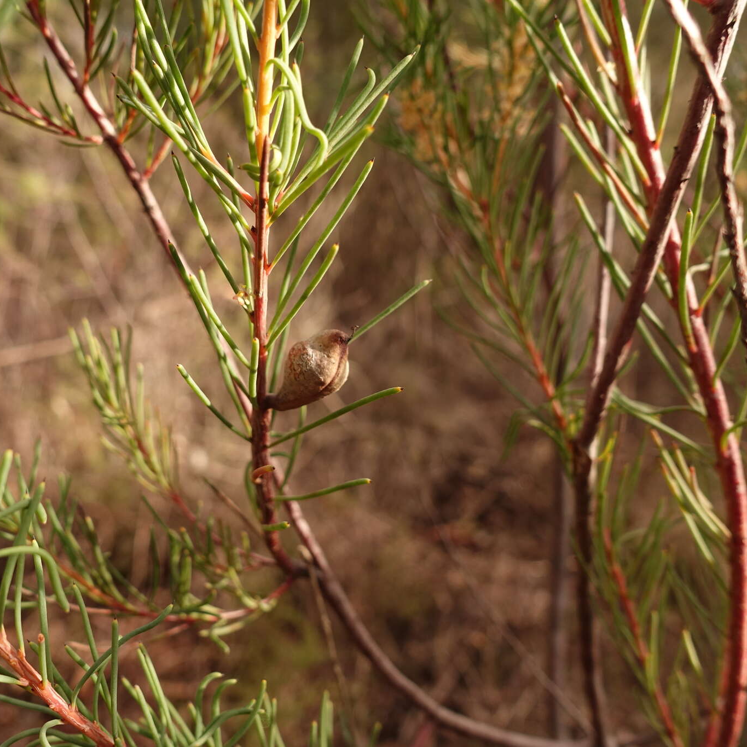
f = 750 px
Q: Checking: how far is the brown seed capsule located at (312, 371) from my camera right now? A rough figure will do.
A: 15 cm
